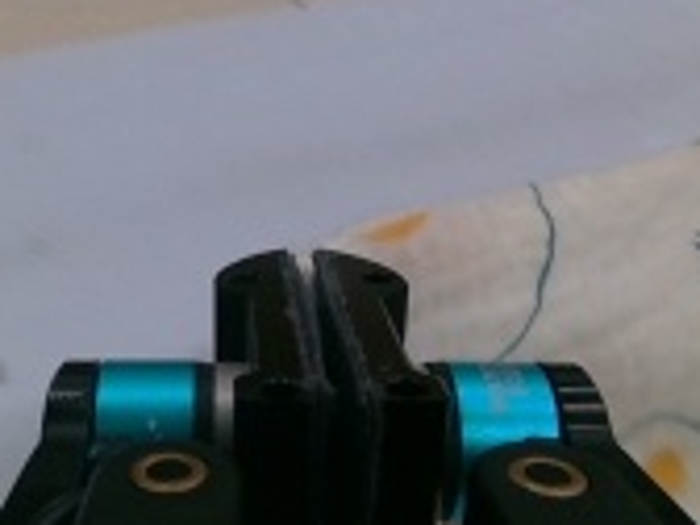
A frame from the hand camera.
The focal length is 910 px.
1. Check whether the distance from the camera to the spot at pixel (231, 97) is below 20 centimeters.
nope
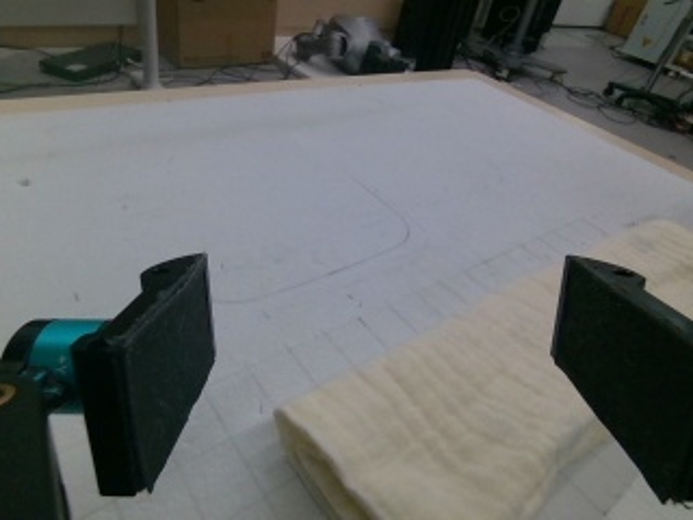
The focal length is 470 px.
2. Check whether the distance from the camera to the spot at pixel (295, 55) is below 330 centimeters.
yep
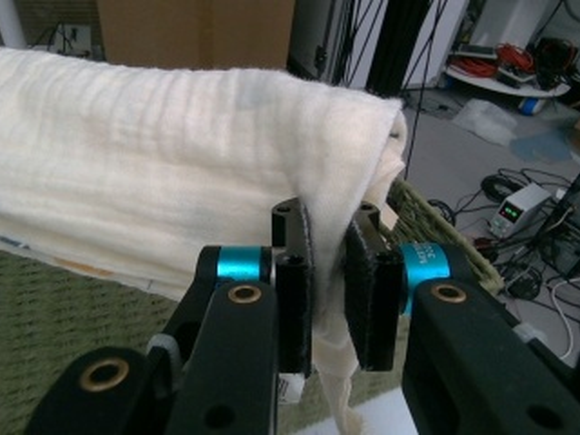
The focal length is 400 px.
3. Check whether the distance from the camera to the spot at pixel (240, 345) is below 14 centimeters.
yep
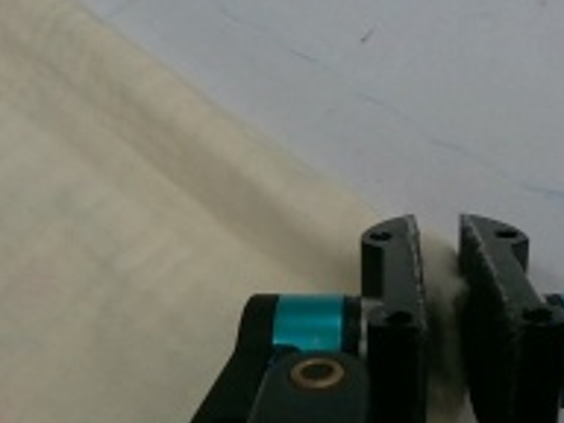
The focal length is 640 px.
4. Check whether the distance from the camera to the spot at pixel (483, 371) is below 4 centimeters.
nope
